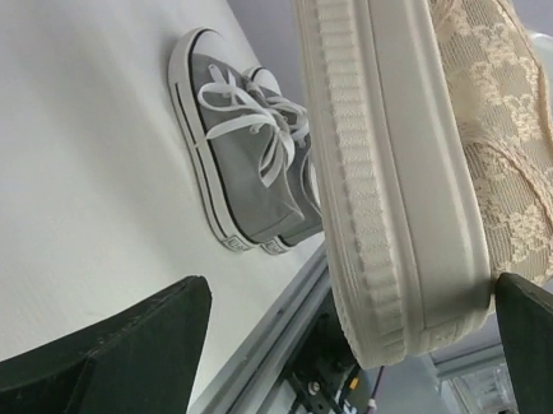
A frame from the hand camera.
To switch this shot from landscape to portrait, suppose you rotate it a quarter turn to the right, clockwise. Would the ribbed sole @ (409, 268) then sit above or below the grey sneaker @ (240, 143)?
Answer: Below
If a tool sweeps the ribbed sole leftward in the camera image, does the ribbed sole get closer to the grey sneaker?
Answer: Yes
